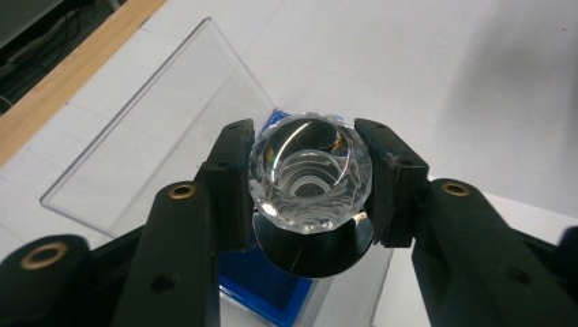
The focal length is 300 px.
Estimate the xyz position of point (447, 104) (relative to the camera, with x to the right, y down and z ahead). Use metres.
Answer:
(0.125, -0.047, 0.233)

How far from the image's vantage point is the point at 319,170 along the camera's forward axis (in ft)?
0.310

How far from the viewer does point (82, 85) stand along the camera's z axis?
344 millimetres

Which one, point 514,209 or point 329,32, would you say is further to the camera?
point 329,32

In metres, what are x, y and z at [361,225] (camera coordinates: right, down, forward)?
(0.026, 0.022, 0.107)

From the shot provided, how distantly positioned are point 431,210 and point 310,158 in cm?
3.8

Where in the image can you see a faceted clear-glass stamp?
(310,175)

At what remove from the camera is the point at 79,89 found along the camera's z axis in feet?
1.021

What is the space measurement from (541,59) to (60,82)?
0.495m

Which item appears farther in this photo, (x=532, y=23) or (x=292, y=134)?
(x=532, y=23)

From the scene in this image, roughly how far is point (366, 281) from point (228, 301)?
87mm

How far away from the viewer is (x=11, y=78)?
59.03 inches

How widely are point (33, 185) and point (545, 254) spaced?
0.343 metres

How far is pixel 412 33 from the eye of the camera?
0.276 m

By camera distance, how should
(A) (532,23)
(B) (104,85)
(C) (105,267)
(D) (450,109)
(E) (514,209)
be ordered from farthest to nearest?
(B) (104,85) → (A) (532,23) → (D) (450,109) → (E) (514,209) → (C) (105,267)

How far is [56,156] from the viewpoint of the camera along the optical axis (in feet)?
0.889

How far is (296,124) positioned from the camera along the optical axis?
0.095 m

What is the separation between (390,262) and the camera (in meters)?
0.184
